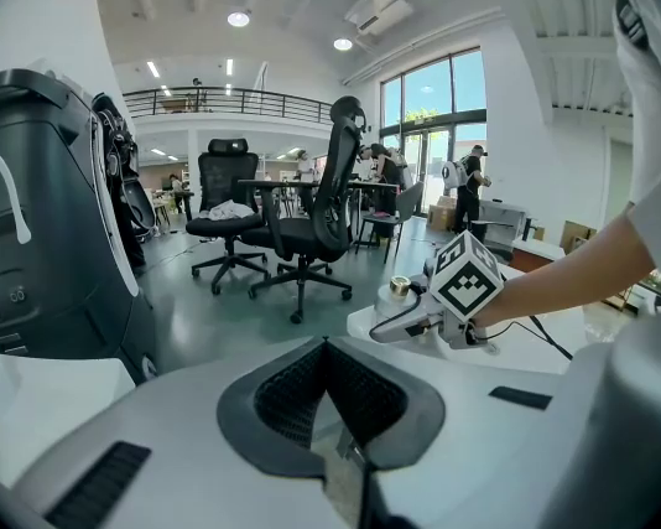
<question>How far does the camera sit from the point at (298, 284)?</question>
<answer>105.0cm</answer>
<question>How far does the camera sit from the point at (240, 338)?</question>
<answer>84.5cm</answer>
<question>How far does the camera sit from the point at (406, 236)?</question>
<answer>280.7cm</answer>
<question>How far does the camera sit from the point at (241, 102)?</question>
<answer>364.3cm</answer>
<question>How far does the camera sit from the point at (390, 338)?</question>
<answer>26.2cm</answer>
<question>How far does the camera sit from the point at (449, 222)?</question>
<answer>329.4cm</answer>
